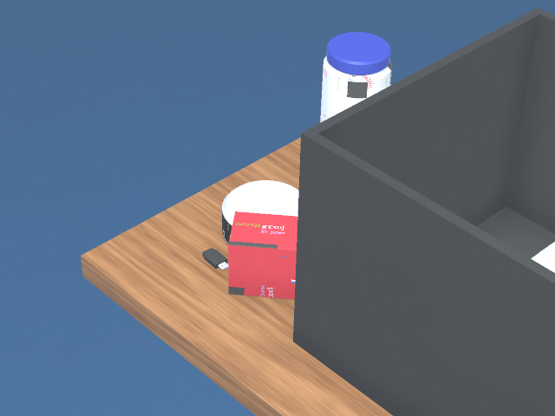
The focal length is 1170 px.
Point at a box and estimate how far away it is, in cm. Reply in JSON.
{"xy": [263, 255], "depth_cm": 103.7}
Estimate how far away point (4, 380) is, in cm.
214.2
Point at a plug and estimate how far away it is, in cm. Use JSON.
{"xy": [215, 258], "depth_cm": 110.2}
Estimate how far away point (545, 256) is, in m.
1.007
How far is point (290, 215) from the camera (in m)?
1.108
